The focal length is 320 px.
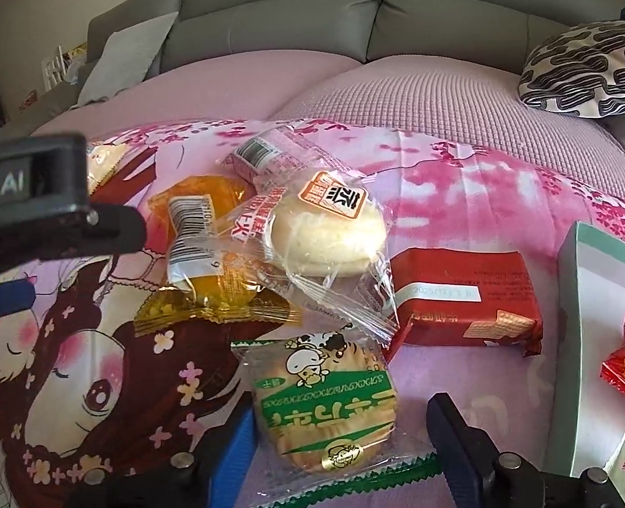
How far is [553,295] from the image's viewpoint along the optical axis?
14.0 centimetres

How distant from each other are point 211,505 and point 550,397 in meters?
0.139

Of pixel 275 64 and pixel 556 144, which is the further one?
pixel 275 64

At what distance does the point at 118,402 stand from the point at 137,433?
0.072ft

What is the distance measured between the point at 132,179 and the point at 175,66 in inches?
38.07

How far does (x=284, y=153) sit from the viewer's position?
0.661ft

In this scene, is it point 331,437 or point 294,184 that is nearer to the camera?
point 331,437

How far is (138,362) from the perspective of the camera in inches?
5.45

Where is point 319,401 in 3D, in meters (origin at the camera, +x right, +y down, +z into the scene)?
(0.002, 0.046, 0.094)

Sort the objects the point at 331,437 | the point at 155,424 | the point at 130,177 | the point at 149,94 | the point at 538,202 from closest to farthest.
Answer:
1. the point at 331,437
2. the point at 155,424
3. the point at 538,202
4. the point at 130,177
5. the point at 149,94

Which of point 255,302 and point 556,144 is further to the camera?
point 556,144

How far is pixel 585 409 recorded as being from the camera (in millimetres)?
91

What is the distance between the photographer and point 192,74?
2.278 feet

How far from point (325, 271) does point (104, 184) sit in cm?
26.4

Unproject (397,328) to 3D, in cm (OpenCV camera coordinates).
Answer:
(3.1, 2.7, 11.4)

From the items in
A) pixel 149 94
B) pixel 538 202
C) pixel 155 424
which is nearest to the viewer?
pixel 155 424

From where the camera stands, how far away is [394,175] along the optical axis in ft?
0.739

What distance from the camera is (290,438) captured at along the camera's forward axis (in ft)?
0.288

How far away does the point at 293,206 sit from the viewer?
0.123m

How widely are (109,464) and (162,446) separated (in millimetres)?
33

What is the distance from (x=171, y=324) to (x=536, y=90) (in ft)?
1.627

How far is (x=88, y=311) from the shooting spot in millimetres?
165

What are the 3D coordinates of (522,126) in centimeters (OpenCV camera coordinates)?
(23.7, -16.4, 29.8)
